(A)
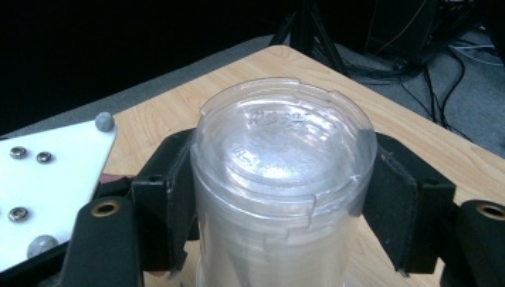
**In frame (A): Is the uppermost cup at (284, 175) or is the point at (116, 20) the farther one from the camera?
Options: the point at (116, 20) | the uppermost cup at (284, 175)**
the point at (116, 20)

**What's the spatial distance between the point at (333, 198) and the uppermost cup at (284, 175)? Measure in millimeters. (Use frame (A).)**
13 mm

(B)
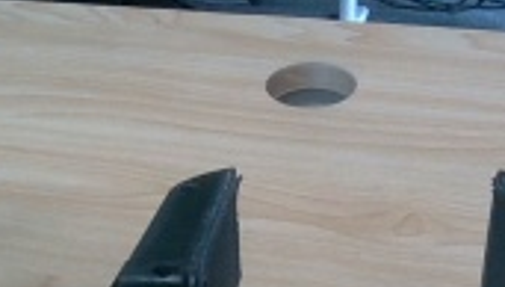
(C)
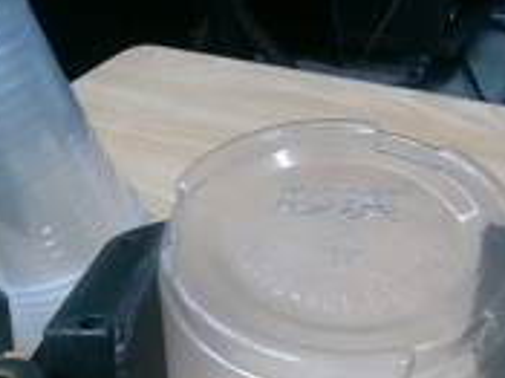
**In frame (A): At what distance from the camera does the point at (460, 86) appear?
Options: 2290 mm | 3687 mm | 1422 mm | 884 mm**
1422 mm

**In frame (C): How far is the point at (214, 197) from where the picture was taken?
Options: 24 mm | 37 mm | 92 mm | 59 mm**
92 mm

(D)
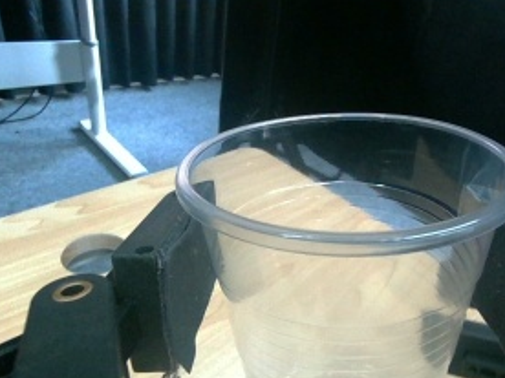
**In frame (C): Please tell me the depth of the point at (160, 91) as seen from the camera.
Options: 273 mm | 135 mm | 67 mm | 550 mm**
550 mm

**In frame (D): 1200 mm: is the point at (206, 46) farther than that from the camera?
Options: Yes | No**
Yes

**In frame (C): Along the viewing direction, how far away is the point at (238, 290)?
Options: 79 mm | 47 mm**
79 mm

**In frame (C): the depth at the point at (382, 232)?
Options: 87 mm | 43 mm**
87 mm

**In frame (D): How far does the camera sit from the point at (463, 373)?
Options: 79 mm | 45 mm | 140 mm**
140 mm

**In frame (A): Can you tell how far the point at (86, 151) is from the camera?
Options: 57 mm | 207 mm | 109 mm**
109 mm

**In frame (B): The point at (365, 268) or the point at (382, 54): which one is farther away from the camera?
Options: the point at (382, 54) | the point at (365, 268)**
the point at (382, 54)

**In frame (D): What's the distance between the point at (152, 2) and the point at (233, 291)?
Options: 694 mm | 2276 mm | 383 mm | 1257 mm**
2276 mm

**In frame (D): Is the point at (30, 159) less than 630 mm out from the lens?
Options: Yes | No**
No

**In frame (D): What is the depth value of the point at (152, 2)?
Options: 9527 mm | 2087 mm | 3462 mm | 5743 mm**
2087 mm

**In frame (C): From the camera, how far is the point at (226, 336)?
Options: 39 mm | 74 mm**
74 mm

